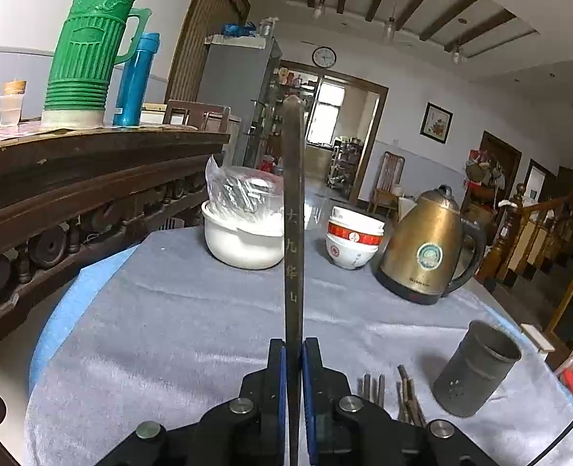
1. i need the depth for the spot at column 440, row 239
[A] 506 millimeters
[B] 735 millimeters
A
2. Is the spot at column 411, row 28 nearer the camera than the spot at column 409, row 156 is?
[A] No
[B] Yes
B
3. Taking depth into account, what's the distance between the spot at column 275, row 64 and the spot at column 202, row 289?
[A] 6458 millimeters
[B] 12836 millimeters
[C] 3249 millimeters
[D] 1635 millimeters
C
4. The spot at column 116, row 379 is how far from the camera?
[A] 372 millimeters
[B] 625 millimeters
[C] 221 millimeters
C
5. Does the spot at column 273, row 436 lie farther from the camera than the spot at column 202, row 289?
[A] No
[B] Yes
A
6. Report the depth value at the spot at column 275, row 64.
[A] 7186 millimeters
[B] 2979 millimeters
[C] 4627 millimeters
B
